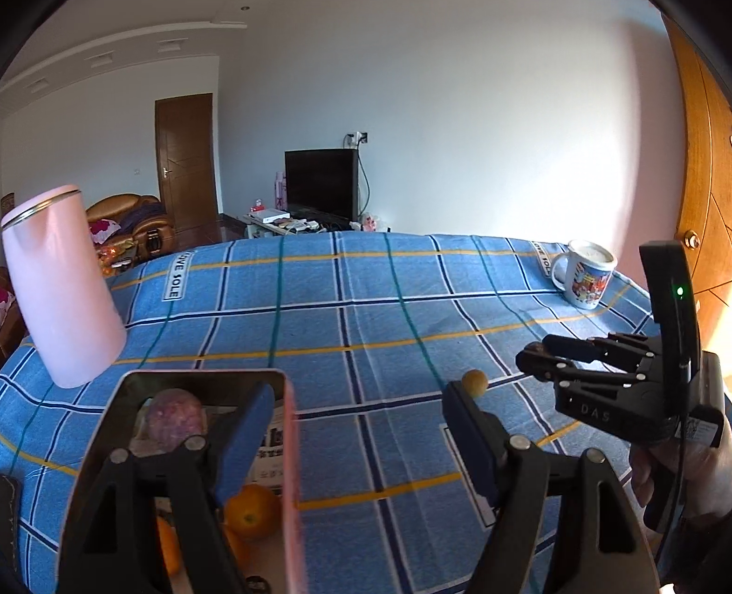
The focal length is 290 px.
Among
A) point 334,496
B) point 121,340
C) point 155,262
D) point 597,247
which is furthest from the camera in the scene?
point 597,247

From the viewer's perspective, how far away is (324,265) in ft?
1.266

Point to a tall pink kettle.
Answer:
(58, 291)

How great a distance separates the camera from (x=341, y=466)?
17.3cm

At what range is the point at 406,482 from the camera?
0.162 meters

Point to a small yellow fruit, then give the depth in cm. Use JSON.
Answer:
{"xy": [475, 382], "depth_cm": 22.8}

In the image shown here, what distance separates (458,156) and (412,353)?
1244 mm

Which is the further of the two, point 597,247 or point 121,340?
point 597,247

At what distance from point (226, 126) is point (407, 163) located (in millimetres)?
3108

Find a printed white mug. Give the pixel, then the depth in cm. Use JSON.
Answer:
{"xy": [586, 280], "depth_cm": 36.5}

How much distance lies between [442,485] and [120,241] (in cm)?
318.6

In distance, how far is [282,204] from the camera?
2276 millimetres

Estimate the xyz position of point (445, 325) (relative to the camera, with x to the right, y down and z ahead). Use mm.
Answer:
(96, 34, 331)

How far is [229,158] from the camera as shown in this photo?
124.89 inches

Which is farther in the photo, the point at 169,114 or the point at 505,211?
the point at 169,114

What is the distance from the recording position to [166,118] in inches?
103.88

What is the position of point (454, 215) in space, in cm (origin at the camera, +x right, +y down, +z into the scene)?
(44.7, -41.0, 134.3)

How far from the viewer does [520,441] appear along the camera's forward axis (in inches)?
2.82

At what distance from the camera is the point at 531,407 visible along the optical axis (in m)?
0.218

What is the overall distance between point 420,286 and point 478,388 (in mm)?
189
